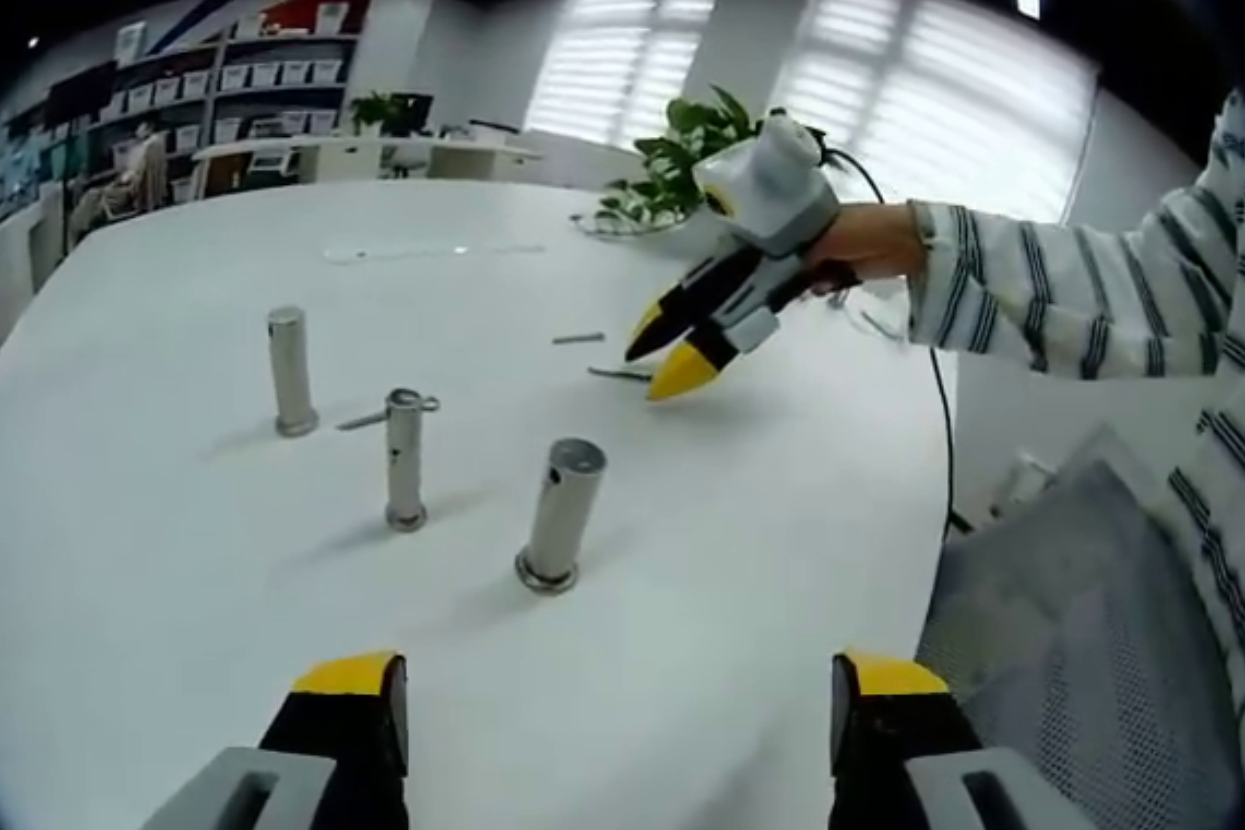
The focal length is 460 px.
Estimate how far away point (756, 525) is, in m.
0.257
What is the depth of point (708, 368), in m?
0.300
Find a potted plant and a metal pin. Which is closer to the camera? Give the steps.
Potted plant: at (660, 199), depth ≈ 73.0 cm
Metal pin: at (549, 568), depth ≈ 18.1 cm
Depths: 18.1 < 73.0
Closer: metal pin
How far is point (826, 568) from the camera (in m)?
0.244
